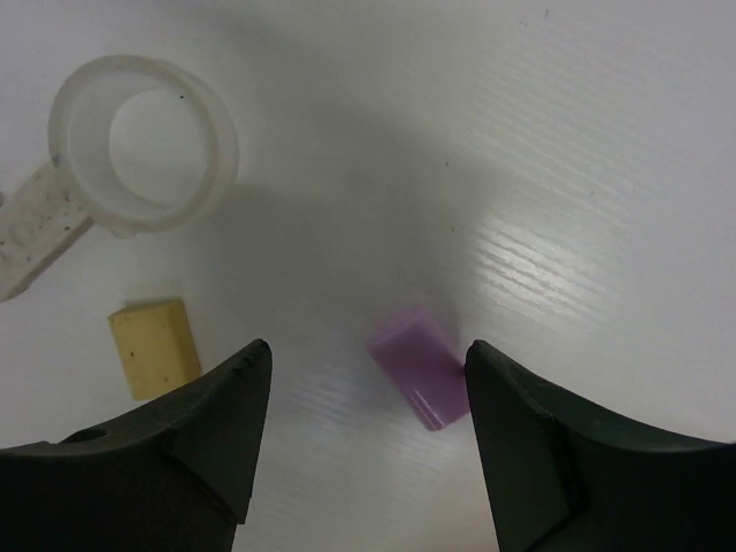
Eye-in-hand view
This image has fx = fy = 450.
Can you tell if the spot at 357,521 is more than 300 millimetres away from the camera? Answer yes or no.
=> No.
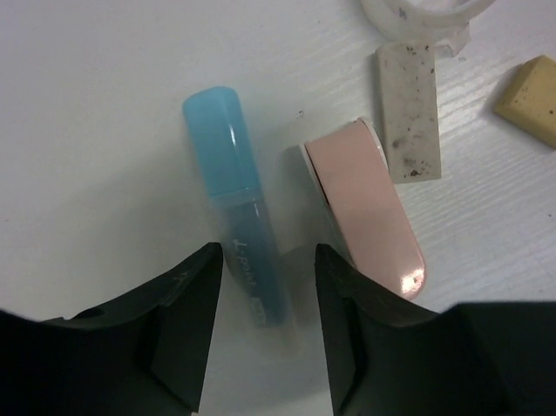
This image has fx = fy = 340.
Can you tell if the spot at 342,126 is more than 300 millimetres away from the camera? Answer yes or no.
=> No.
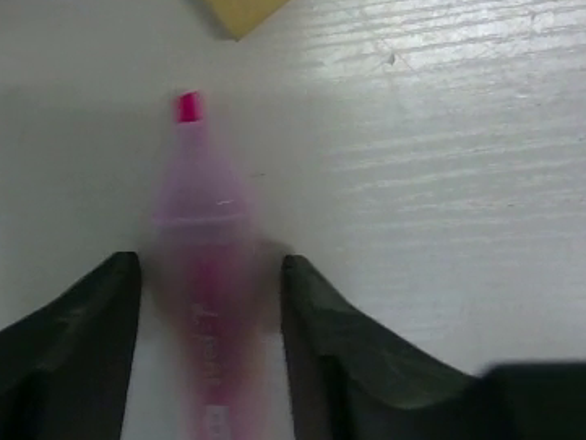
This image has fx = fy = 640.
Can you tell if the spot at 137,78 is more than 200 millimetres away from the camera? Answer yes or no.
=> No.
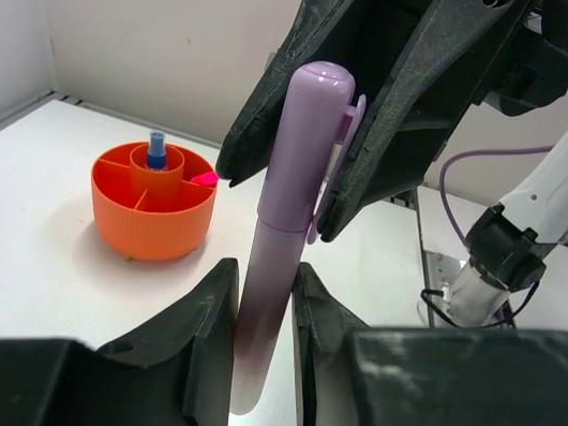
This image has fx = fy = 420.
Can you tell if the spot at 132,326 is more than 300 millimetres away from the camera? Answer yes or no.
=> Yes.
